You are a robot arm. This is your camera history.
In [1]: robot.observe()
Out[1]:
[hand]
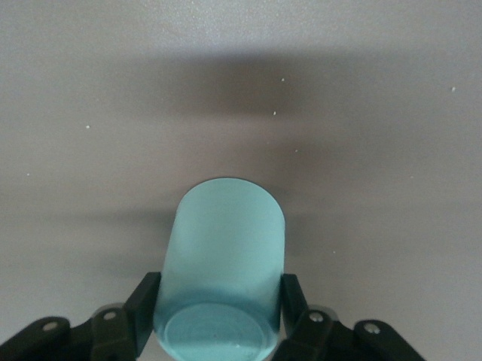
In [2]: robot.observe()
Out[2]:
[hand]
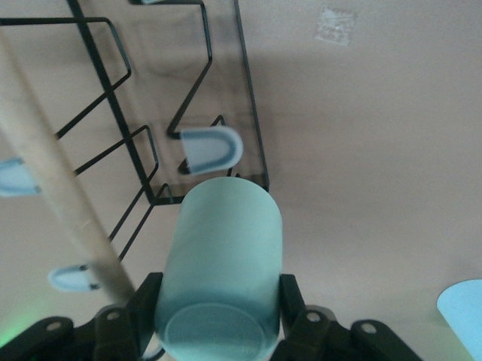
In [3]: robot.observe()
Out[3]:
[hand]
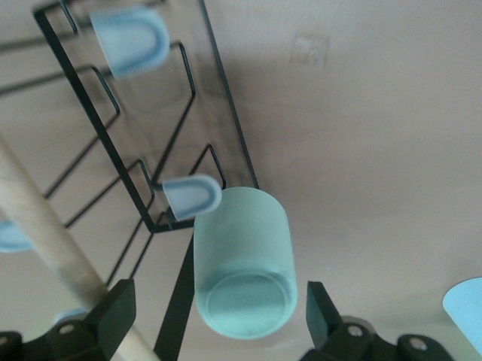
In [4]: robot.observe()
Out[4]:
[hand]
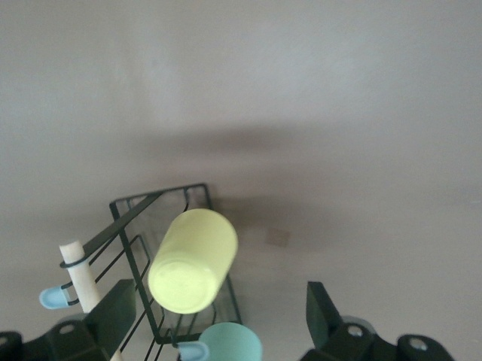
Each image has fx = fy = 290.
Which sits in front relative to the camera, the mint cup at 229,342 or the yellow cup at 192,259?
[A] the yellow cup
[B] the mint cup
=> [A] the yellow cup
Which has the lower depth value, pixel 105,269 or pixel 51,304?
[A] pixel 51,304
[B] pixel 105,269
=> [A] pixel 51,304
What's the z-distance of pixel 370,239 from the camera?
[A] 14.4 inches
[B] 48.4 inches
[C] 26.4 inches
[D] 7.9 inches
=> [A] 14.4 inches
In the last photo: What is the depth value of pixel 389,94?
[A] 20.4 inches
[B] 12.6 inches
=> [B] 12.6 inches
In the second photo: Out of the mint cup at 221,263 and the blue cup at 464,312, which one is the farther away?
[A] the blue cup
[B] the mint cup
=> [A] the blue cup
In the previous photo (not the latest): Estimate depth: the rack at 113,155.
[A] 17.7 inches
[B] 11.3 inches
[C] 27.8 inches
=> [B] 11.3 inches
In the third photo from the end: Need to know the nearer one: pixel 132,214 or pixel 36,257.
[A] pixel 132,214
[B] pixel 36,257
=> [A] pixel 132,214
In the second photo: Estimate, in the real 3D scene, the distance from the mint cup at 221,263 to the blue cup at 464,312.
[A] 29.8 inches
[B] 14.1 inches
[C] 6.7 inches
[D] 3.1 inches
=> [B] 14.1 inches
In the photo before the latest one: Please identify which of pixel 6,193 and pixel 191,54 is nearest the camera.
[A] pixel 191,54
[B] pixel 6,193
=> [B] pixel 6,193
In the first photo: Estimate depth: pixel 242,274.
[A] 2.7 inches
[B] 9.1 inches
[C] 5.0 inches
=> [C] 5.0 inches
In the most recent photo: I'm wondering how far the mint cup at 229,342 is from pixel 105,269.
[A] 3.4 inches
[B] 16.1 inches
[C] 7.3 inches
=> [C] 7.3 inches
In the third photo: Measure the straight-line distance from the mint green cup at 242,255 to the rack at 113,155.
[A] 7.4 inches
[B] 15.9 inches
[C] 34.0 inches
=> [A] 7.4 inches
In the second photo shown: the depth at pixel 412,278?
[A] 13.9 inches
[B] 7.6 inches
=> [A] 13.9 inches
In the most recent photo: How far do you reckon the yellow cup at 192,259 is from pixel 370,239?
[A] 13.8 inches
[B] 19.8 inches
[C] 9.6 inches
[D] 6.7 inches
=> [C] 9.6 inches
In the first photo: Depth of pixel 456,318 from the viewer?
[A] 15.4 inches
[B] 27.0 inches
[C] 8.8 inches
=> [C] 8.8 inches
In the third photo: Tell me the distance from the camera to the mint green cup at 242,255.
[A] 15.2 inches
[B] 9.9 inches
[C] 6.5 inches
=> [C] 6.5 inches
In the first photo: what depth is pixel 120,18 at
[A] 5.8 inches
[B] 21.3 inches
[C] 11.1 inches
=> [A] 5.8 inches
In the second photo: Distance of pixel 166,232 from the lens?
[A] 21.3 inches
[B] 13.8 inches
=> [B] 13.8 inches
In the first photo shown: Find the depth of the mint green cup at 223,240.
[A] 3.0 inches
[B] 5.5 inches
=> [B] 5.5 inches
